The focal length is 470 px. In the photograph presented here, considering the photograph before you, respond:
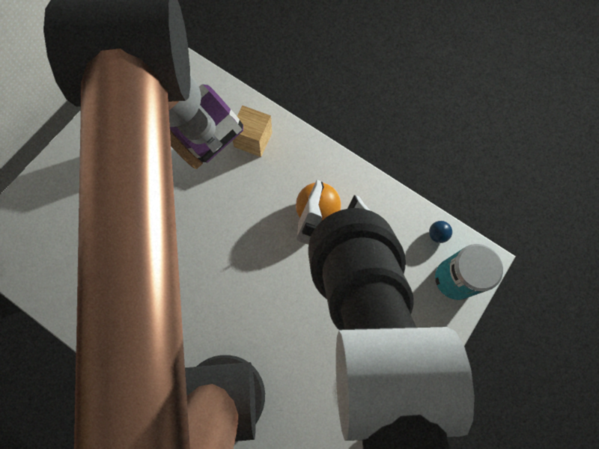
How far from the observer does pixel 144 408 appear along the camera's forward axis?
30.1cm

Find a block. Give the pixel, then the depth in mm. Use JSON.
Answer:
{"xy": [253, 131], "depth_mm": 813}

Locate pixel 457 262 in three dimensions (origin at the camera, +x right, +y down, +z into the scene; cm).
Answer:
(24.2, 5.8, 71.2)

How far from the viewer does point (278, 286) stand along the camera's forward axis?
803 millimetres

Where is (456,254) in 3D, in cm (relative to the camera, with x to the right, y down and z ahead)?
(24.5, 4.7, 72.7)

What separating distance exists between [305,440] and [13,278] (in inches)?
22.05

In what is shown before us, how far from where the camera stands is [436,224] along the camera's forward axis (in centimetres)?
80.6

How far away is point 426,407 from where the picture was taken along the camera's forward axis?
0.707 ft

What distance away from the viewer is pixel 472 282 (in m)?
0.70

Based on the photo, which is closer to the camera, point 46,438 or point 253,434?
point 253,434

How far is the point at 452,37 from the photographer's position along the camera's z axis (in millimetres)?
1755

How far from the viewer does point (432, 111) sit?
1662 millimetres

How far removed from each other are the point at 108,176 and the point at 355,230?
19.4 cm

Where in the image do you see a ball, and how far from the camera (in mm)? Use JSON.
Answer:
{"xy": [440, 231], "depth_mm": 799}

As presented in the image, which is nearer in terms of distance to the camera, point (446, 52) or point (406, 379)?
point (406, 379)

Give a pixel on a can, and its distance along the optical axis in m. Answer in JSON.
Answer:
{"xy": [469, 272], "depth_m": 0.706}

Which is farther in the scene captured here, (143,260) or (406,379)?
(143,260)

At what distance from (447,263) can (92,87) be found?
1.904ft

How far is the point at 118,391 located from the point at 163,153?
19.1cm

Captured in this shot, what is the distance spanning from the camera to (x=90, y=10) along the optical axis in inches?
15.92
